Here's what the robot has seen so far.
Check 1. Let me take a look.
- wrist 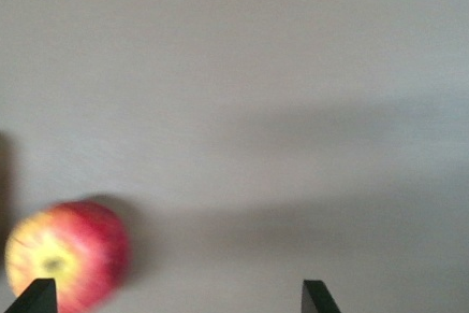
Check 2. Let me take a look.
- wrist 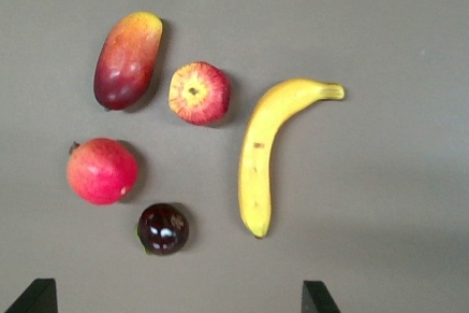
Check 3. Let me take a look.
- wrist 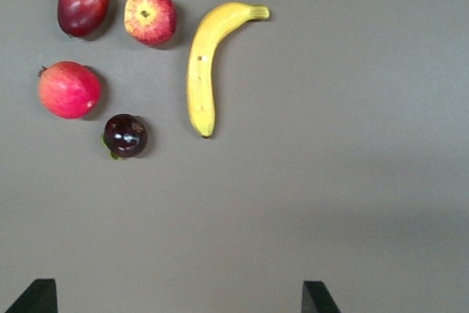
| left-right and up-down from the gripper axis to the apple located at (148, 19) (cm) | 6 left and 19 up |
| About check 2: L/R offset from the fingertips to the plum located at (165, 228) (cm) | 4 left |
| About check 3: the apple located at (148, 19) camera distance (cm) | 53 |
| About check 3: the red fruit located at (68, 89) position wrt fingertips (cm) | 17 left, 10 up and 39 forward |
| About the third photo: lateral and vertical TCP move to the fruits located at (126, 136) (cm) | 10 left and 4 up |
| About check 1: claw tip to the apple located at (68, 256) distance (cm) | 10 |
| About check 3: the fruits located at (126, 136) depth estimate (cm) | 56 |
